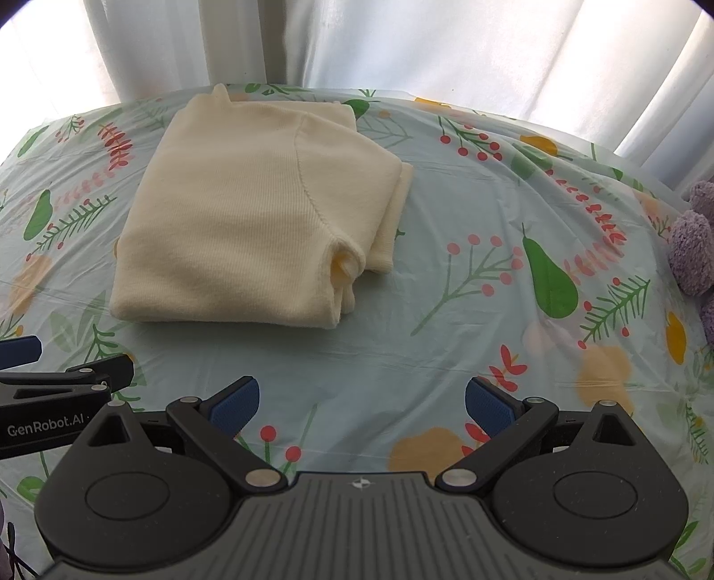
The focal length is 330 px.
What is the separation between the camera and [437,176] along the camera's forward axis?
0.315 meters

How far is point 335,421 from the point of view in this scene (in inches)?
8.10

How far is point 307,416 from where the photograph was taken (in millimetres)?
208

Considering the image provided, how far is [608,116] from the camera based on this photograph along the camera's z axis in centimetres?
34.7

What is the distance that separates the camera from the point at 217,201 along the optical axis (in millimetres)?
223

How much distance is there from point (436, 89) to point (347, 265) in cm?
37.2

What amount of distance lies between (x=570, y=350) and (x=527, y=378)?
0.055m

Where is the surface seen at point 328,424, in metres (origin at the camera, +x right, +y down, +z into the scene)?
(-0.022, 0.078, 0.204)

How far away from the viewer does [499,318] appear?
0.255 metres

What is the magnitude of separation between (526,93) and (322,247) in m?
0.421

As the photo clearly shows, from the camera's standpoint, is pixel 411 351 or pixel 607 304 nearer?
pixel 411 351

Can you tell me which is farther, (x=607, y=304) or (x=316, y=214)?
(x=607, y=304)

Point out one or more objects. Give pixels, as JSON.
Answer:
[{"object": "purple plush toy", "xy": [691, 241]}]

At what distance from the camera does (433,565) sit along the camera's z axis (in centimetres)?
3.5

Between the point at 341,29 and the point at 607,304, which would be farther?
the point at 341,29

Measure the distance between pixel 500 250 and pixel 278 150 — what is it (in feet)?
0.706

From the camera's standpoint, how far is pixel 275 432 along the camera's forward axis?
0.660ft

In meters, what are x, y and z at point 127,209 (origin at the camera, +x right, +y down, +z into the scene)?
(-0.242, -0.098, 0.273)
